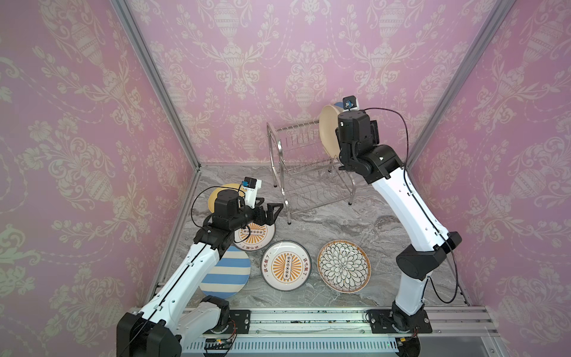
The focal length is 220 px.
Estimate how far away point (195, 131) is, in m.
1.113
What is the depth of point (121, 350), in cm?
39.9
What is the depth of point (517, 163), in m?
0.675
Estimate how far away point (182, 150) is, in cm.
114.7
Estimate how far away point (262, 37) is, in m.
0.795
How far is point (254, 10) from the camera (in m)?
0.732
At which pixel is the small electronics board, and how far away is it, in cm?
(211, 343), 74.6 cm
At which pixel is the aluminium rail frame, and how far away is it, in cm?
(267, 330), 74.3 cm
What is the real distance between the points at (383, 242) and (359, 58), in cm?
74.8
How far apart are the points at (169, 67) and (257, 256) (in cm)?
83.3
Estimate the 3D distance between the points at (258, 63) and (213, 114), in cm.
32.8
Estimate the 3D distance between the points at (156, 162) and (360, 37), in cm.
92.5
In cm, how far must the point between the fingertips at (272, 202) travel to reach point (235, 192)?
18.6
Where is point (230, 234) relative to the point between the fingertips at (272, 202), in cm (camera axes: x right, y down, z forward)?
-9.5, 6.9, -19.5
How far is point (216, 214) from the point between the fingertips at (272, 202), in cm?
22.9
